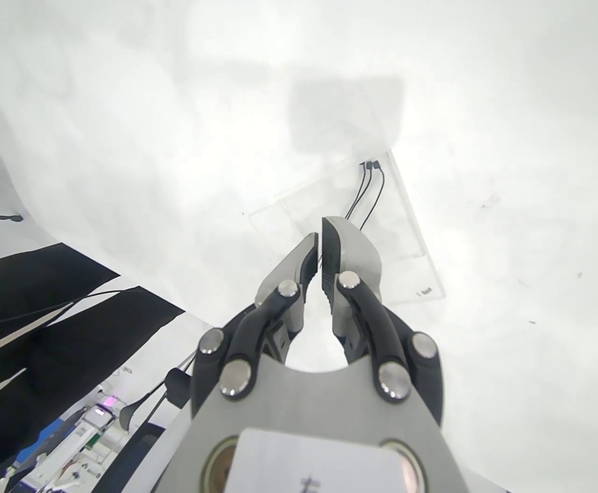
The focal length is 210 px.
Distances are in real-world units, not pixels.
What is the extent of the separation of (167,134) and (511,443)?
460 mm

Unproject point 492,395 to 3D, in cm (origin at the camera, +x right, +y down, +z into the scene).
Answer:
(17.0, 16.0, 20.1)

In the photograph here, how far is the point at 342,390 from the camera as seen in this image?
5.6cm

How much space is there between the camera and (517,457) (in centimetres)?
23.3

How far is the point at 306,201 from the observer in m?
0.16

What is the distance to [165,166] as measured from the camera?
18.5 centimetres

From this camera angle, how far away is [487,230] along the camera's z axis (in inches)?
5.42

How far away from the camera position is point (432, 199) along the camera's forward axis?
138 mm

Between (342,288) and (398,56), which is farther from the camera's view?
(398,56)

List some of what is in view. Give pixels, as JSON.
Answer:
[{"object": "clear sheet", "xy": [402, 262]}]

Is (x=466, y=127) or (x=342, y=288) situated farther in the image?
(x=466, y=127)

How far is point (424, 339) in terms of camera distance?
7.0 cm

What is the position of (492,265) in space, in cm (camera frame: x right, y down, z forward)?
(12.4, 2.5, 14.7)

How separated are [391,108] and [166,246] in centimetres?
25.9

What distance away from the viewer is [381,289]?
18.1 cm

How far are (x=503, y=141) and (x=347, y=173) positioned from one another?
8.8 cm

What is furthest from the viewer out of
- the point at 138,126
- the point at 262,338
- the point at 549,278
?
the point at 138,126

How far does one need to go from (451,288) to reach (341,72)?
0.560ft
